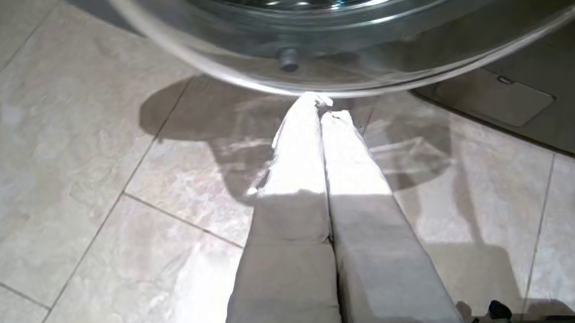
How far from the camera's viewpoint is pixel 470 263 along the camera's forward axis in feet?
2.355

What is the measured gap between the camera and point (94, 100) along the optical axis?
76.8cm

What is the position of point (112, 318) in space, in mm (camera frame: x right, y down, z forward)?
(-263, 235, 648)

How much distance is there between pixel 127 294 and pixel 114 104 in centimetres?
33.4

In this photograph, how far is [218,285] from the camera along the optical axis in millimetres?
674

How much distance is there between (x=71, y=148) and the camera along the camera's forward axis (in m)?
0.736

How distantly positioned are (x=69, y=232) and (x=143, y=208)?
0.121 metres

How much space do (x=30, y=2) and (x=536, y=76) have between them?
932 millimetres

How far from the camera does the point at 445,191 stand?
0.757 meters

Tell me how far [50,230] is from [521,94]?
788mm

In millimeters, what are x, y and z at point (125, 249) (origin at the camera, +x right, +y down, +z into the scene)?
(-258, 139, 683)

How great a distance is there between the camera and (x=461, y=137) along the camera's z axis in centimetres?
79.4

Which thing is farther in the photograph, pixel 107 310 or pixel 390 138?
pixel 390 138

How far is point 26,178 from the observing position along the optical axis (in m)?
0.714

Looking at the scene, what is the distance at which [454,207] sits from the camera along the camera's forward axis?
74.9 cm

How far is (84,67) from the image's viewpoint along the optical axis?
79.0cm

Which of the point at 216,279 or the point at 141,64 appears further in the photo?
the point at 141,64

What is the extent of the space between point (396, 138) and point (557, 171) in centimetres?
29.5

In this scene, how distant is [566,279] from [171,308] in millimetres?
637

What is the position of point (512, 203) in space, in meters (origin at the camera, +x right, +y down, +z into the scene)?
(0.391, 0.072, 0.756)
